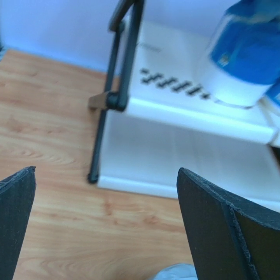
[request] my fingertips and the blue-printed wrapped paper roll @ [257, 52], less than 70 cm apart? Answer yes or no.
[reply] yes
